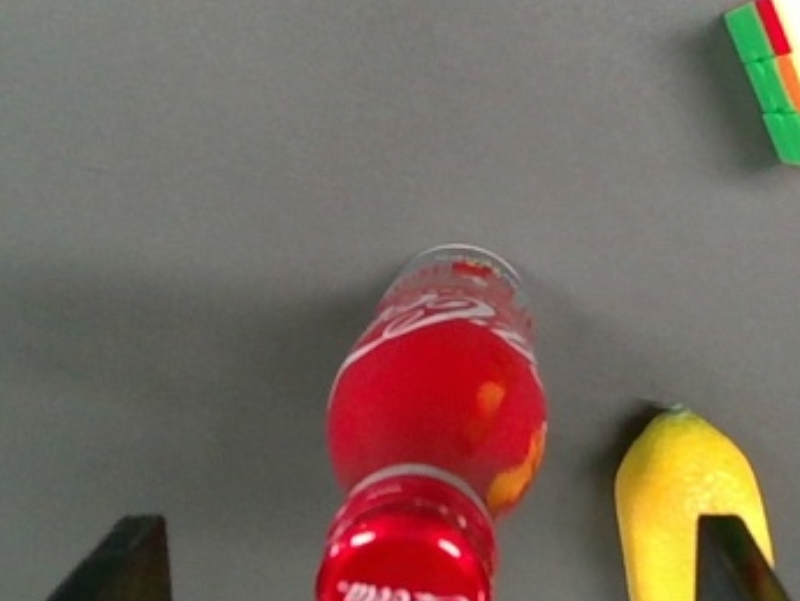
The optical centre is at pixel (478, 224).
State the position of the bottle relative to the fingertips of the gripper as x, y, z values in inches, with the camera axes being x right, y down, z forward.
(0.0, -0.5, 0.8)

From the gripper's fingertips, what is the position of the yellow lemon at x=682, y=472, in inches? Axes: x right, y down, z forward.
(3.0, 1.1, 5.2)

